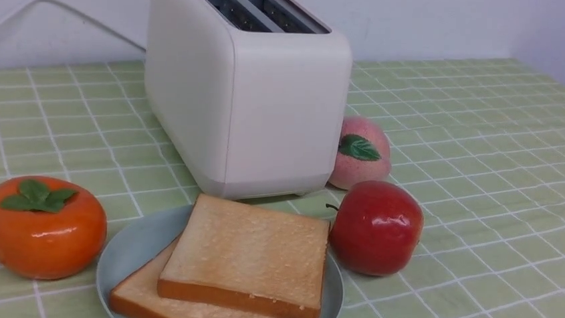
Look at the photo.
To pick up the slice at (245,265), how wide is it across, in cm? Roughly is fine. About 11 centimetres across.
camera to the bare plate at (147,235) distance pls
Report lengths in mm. 497 millimetres or so.
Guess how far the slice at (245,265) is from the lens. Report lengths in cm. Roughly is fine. Depth: 46 centimetres.
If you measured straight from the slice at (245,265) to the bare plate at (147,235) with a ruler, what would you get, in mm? About 96 millimetres apart.
